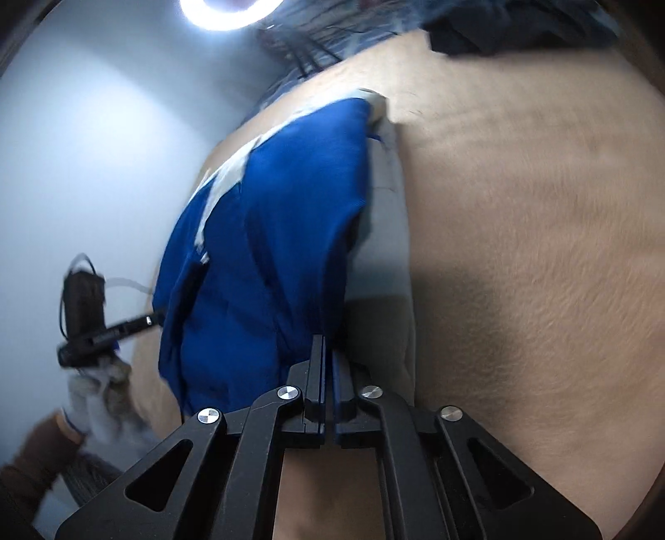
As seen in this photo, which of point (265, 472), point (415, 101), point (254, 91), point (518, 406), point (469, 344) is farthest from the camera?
point (254, 91)

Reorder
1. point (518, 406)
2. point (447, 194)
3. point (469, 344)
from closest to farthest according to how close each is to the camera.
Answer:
1. point (518, 406)
2. point (469, 344)
3. point (447, 194)

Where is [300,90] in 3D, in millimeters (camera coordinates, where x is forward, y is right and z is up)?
(422, -55, 372)

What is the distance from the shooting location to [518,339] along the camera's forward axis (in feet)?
0.303

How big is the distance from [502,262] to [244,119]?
2.852ft

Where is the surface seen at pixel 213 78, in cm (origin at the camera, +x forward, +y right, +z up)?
(59.7, -37.7, 64.5)

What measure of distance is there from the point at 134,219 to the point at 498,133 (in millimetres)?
684

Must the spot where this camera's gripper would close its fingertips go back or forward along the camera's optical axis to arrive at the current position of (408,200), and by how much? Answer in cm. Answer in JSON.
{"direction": "forward", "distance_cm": 3.5}

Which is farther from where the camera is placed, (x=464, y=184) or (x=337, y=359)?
(x=464, y=184)

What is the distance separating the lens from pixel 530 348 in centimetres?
8.7

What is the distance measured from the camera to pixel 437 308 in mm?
125

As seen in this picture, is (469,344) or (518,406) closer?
(518,406)

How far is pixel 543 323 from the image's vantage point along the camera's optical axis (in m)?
0.086

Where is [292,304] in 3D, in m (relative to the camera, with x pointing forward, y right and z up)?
(0.121, -0.017, -0.015)

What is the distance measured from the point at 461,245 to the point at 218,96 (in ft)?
2.810

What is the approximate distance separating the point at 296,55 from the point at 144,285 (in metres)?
0.671

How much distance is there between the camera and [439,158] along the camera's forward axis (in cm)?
16.2

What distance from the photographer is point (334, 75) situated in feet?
1.180

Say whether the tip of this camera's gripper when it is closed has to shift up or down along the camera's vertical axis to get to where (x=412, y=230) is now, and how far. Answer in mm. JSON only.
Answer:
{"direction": "up", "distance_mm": 64}

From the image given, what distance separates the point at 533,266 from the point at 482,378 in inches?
2.40

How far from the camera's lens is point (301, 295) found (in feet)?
0.379

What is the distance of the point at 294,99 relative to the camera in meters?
0.416

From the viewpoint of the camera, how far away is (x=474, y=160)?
141mm

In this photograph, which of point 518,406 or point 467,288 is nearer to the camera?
point 518,406

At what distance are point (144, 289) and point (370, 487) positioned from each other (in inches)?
24.41

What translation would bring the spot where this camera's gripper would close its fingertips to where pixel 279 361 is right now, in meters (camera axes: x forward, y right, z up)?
(0.004, -0.028, -0.012)

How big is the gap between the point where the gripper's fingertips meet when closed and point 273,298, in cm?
3.9
